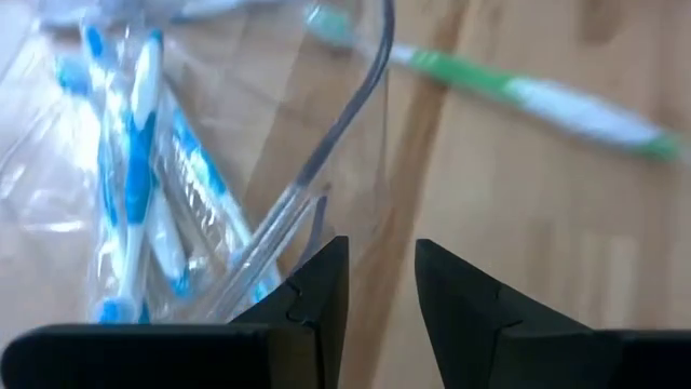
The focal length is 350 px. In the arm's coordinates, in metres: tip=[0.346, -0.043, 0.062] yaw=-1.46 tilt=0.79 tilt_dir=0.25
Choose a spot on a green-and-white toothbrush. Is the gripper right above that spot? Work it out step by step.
Green-and-white toothbrush: at (529, 97)
Spot straight below the gripper: (387, 287)
Error right in the picture: about 0.070 m
Error up in the picture: about 0.081 m
Picture right, in the arm's axes = (cos(yaw), sin(yaw)) = (cos(-1.46), sin(-1.46)) = (0.111, -0.994)
Picture up, in the arm's axes = (-sin(yaw), cos(yaw)) = (0.994, 0.111)
Move = error right * picture right + error up * picture up = 0.070 * (0.111, -0.994) + 0.081 * (0.994, 0.111) = (0.088, -0.061) m
Goal = tip + move = (0.346, -0.043) + (0.088, -0.061) = (0.434, -0.104) m
Length of the move = sqrt(0.088^2 + (-0.061)^2) = 0.107 m
Lined up (within 0.02 m)? 0.107 >= 0.02, so no
